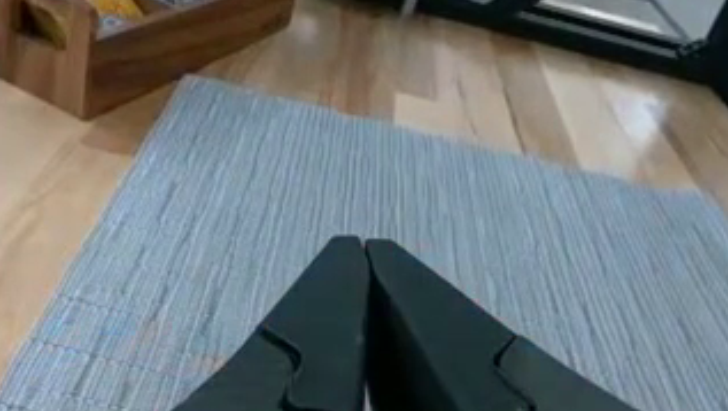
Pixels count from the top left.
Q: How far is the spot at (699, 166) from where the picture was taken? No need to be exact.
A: about 565 mm
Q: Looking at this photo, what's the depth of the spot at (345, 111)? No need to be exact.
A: about 495 mm
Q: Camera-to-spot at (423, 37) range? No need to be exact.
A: about 648 mm
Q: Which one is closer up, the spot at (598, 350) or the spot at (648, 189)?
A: the spot at (598, 350)
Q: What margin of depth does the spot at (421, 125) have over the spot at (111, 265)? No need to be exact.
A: about 188 mm
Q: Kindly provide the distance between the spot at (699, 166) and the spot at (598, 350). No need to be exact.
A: about 267 mm
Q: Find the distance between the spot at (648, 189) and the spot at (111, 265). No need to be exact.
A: about 355 mm
